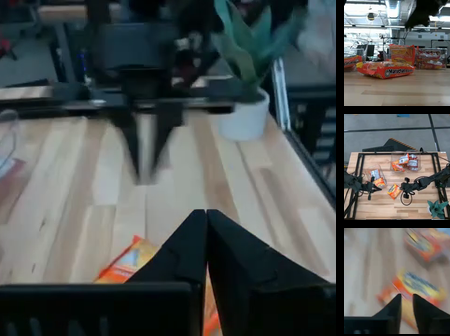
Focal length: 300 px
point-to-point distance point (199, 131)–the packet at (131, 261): 33.9 cm
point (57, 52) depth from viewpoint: 254.8 cm
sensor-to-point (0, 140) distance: 47.5 cm
